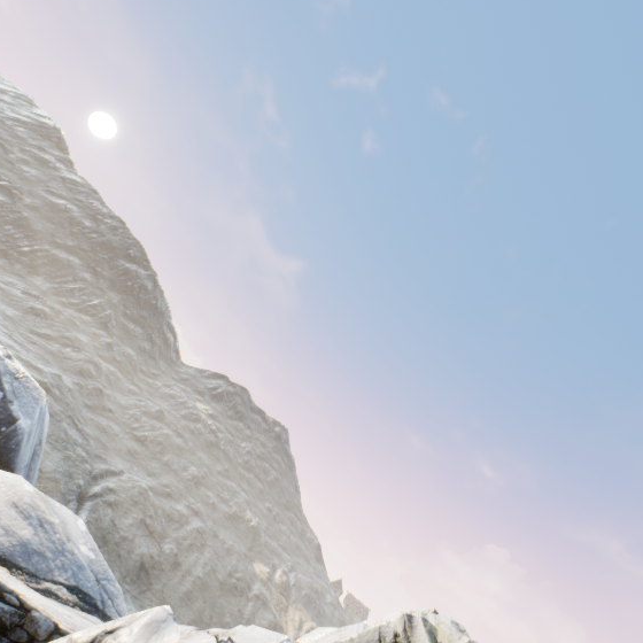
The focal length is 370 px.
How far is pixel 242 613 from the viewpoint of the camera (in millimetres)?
38401

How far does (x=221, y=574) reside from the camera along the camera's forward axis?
129 ft

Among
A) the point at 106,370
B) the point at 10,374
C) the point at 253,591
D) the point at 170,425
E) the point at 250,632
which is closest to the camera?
the point at 250,632

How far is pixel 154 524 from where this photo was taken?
118 feet

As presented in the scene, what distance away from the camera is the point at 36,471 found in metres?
19.6

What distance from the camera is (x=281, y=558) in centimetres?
6160

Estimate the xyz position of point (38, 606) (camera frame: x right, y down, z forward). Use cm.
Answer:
(-544, 553, 717)

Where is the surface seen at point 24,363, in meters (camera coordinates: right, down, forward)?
(-28.89, 4.22, 37.11)

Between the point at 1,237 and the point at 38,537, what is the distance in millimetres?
71875

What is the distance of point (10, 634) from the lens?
6.76m

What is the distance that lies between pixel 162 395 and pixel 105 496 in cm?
4321

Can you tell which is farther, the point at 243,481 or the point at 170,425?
the point at 243,481

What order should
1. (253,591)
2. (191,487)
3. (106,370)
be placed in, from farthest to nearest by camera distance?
1. (106,370)
2. (191,487)
3. (253,591)

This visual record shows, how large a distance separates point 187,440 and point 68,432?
31.7 metres

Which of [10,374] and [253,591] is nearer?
[10,374]

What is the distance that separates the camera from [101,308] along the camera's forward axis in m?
74.3

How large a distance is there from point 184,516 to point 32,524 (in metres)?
35.7

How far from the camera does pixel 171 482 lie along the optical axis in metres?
47.9

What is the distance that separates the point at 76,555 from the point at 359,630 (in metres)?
10.1

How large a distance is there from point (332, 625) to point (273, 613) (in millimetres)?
21539

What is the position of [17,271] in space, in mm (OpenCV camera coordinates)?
(-49381, -7920, 62523)

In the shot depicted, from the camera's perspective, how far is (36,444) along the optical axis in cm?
1796

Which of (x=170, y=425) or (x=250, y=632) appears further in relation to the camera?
(x=170, y=425)
